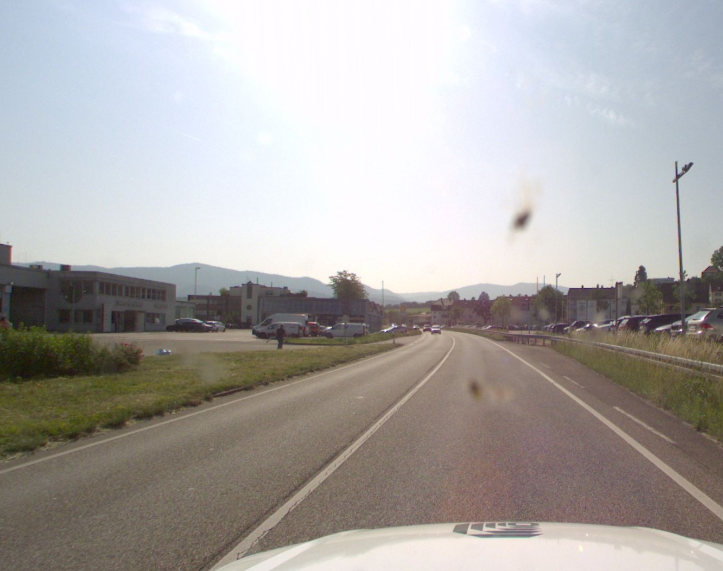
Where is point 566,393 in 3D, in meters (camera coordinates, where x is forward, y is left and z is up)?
(10.94, -4.62, -2.37)

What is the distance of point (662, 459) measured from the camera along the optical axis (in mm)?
5194

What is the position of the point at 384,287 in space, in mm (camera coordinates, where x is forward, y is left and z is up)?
(78797, -4157, -311)

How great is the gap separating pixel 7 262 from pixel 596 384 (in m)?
62.8

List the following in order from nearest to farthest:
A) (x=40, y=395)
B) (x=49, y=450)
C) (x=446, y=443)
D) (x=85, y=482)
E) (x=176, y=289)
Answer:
(x=85, y=482), (x=446, y=443), (x=49, y=450), (x=40, y=395), (x=176, y=289)

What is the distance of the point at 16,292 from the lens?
221ft

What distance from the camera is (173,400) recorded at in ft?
37.6

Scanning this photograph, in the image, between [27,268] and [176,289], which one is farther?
[176,289]

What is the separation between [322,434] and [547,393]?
5762 millimetres

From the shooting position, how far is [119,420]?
32.0ft

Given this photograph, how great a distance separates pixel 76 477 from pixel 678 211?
53.9 ft

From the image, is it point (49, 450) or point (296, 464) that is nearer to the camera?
point (296, 464)

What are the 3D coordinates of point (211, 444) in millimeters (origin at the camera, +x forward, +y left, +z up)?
(7832, 1922, -2183)

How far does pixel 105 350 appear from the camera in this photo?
53.9 ft

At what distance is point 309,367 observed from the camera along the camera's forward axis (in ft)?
64.2

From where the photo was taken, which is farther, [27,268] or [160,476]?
[27,268]

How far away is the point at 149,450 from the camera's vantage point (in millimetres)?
7718

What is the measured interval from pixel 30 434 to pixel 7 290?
6030cm

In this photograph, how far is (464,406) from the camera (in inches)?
386

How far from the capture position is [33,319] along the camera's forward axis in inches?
2621

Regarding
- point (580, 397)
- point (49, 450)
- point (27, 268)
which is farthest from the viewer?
point (27, 268)

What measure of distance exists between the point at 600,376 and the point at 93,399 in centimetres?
1271

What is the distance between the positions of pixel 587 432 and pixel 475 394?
465 cm
